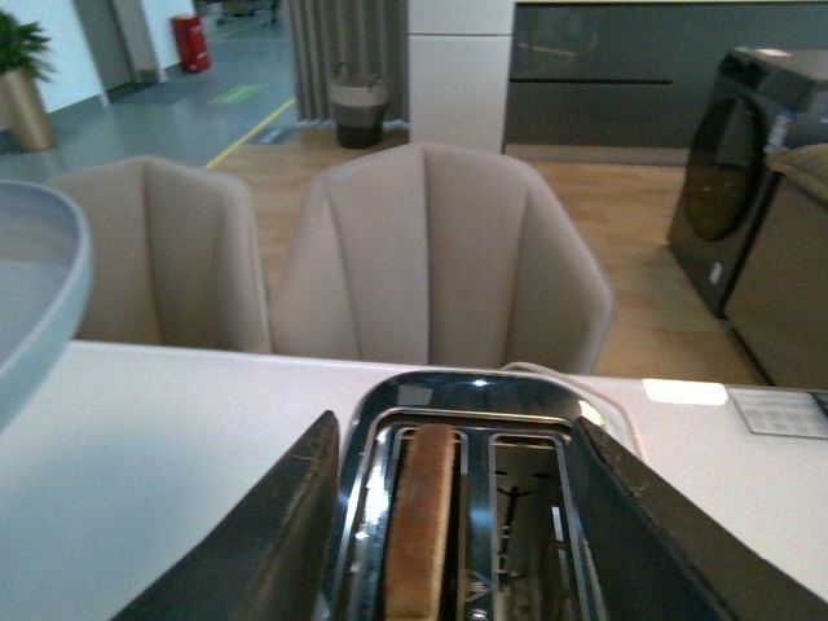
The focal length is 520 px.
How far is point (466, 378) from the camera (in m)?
0.331
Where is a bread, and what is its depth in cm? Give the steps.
Position in the image: (421, 519)
Edge pixels: (390, 520), (448, 527)
Size in the image = √((448 - 390)² + (527 - 520)²) = 58 px
Actual size ≈ 2.4 cm
Depth = focal length · actual size / size in the image = 520 · 2.4 / 58 = 21.5 cm
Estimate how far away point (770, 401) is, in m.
0.578
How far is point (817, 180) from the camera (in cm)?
143.7
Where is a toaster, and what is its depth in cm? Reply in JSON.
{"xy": [472, 492], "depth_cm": 26.3}
